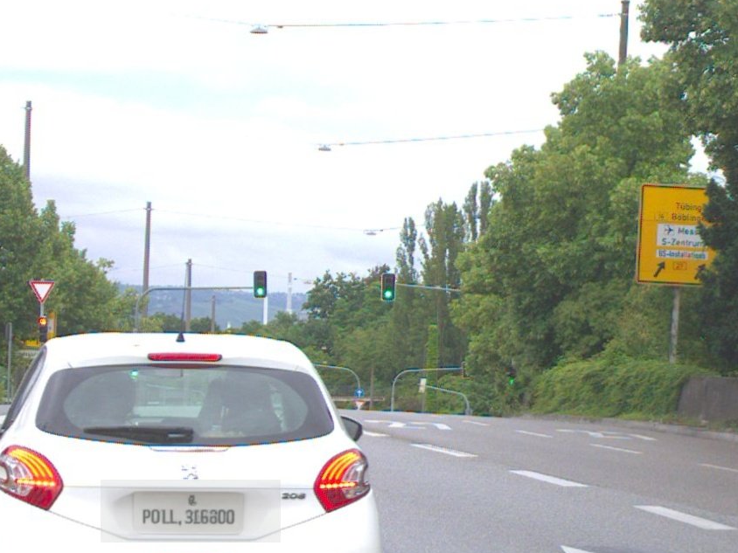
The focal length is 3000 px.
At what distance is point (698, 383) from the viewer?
5449 cm

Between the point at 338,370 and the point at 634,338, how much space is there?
6190 cm

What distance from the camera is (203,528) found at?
465 inches

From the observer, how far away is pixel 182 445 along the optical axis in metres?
11.8

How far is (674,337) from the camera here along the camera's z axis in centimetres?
6729

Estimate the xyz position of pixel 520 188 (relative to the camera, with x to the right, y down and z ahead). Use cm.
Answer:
(400, -232, 7940)

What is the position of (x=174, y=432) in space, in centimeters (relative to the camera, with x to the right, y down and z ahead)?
(-77, 62, 1184)

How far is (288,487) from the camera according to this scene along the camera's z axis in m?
11.9

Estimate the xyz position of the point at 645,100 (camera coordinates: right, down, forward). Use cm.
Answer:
(729, -458, 7905)

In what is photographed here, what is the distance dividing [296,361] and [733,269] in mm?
48001

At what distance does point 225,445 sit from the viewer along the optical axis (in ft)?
38.7

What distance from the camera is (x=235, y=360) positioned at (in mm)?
12477

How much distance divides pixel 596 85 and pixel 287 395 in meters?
68.0

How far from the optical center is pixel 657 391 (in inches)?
2277

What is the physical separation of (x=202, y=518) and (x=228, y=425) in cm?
41

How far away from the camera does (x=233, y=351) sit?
13109 mm
